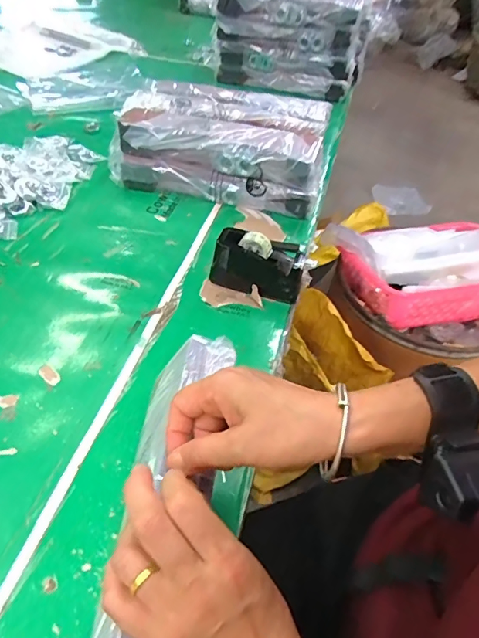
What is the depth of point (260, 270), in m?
0.555
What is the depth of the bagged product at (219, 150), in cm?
76.1
